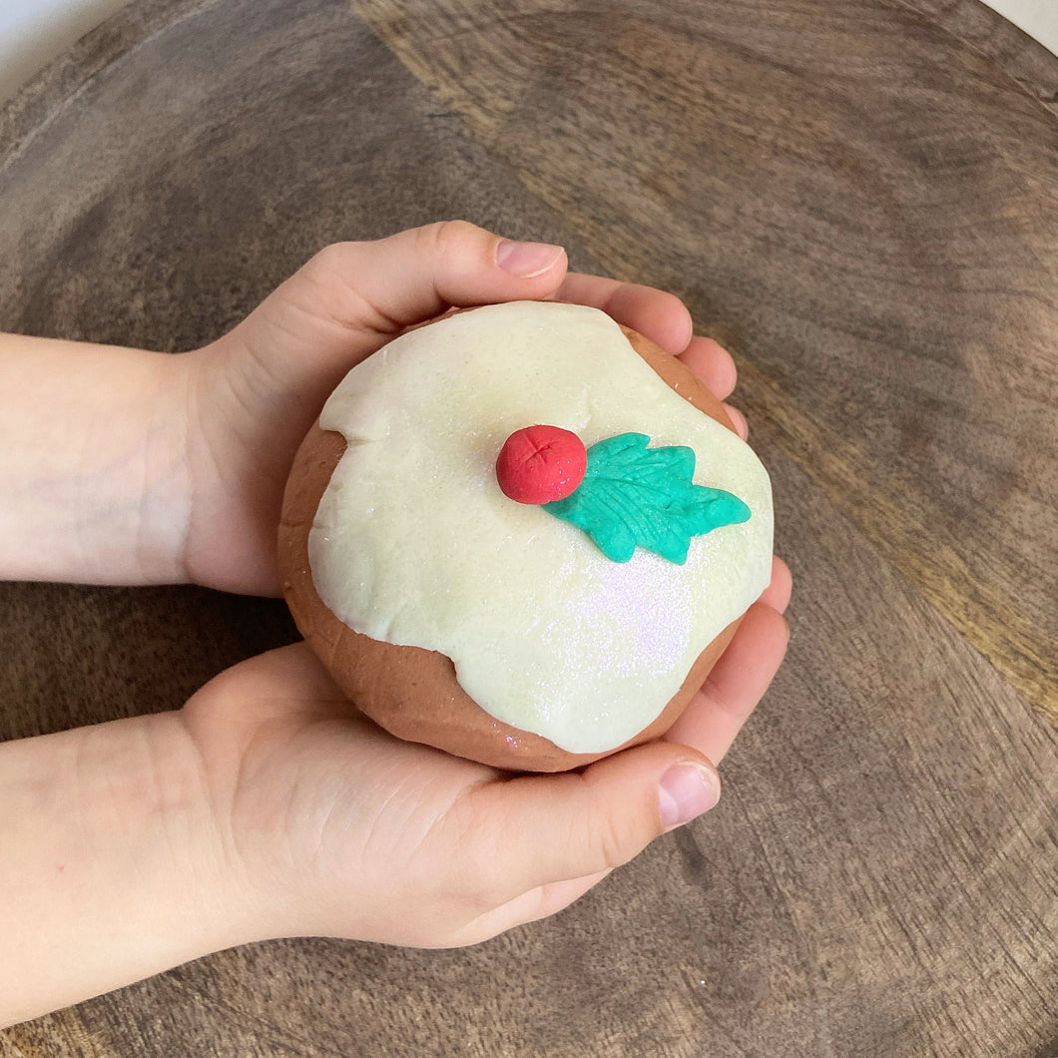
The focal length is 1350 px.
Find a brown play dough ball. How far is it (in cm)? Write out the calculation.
Location: (425, 673)
Opposite edges: (304, 635), (740, 619)
Size in the image = sqrt((740 - 304)^2 + (635 - 619)^2) = 436 px
True size ≈ 8.5 cm
Distance = focal length * true size / size in the image = 1350 * 8.5 / 436 = 26.3 cm
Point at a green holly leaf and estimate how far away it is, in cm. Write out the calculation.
Location: (645, 499)
Opposite edges: (545, 504), (748, 512)
Size in the image = sqrt((748 - 545)^2 + (512 - 504)^2) = 203 px
True size ≈ 3.8 cm
Distance = focal length * true size / size in the image = 1350 * 3.8 / 203 = 25.3 cm
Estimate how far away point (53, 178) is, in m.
0.353
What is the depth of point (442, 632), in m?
0.251
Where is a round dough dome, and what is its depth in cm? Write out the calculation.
Location: (499, 565)
Opposite edges: (342, 383), (682, 709)
Size in the image = sqrt((682 - 342)^2 + (709 - 383)^2) = 471 px
True size ≈ 9.0 cm
Distance = focal length * true size / size in the image = 1350 * 9.0 / 471 = 25.8 cm
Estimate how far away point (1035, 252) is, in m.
0.346
